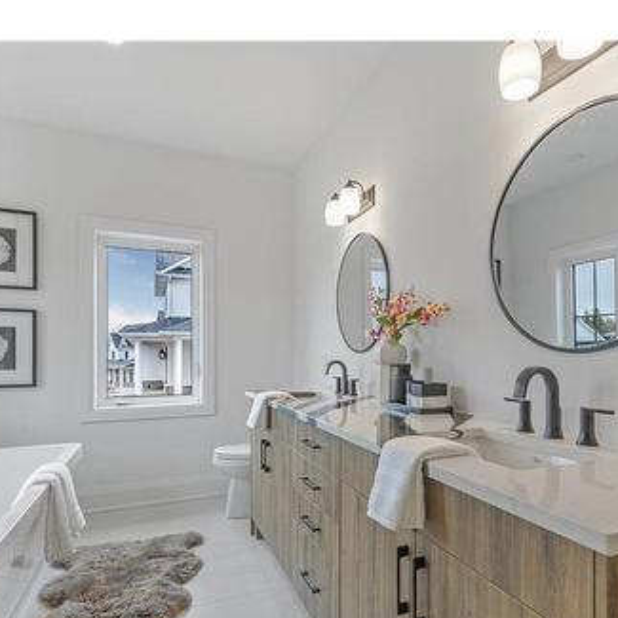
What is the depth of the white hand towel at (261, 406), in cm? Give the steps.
Opposite edges: (247, 427), (287, 392)
Physical span ≈ 29.8 cm
Span in the image = √((287 - 247)² + (427 - 392)²) = 53 px
Focal length ≈ 460 px
Depth = focal length × physical span / span in the image = 460 × 29.8 / 53 = 258.6 cm
